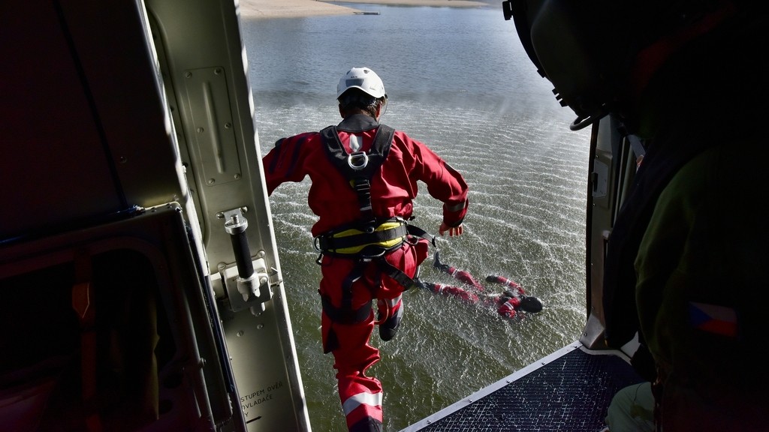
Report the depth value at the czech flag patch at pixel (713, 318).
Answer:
Approximately 88.3cm
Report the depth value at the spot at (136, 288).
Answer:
Approximately 109.1cm
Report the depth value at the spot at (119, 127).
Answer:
Approximately 100.6cm
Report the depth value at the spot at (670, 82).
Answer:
Approximately 96.9cm
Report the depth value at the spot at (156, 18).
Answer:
Approximately 119.5cm
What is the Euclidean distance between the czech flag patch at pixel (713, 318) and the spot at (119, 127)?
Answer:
Approximately 108.9cm
